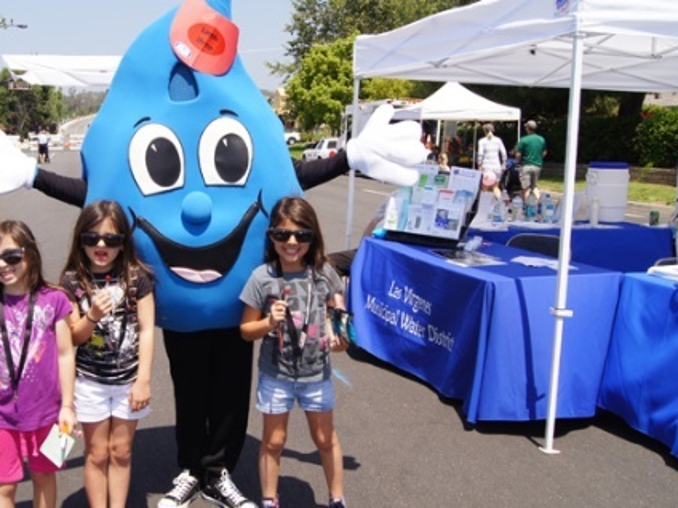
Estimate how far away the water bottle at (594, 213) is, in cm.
719.1
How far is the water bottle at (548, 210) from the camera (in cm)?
753.3
